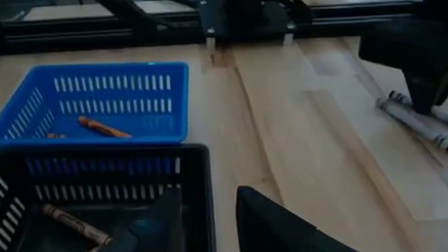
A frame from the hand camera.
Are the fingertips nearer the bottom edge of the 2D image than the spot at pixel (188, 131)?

Yes.

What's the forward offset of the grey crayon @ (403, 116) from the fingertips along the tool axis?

8.7 in.

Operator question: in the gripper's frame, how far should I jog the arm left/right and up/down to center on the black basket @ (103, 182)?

Left 2.6 in, down 2.4 in.

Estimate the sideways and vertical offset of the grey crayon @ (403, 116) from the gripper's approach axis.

Right 8.5 in, down 1.3 in.

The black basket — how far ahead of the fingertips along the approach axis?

5.1 in.

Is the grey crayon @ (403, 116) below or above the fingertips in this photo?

Above.

